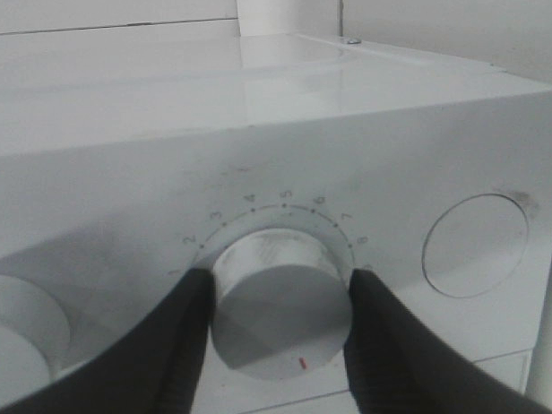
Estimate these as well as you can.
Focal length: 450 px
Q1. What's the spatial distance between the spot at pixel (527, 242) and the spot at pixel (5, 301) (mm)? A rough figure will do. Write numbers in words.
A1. One hundred forty-five millimetres.

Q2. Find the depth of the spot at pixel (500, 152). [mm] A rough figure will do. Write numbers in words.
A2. One hundred twenty-seven millimetres.

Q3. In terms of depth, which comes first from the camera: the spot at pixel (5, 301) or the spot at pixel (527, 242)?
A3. The spot at pixel (5, 301).

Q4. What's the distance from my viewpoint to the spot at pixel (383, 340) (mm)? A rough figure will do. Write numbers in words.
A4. One hundred seven millimetres.

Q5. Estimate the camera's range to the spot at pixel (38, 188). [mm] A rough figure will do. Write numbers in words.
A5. One hundred six millimetres.

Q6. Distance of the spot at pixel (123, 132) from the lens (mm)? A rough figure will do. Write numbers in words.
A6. One hundred fourteen millimetres.

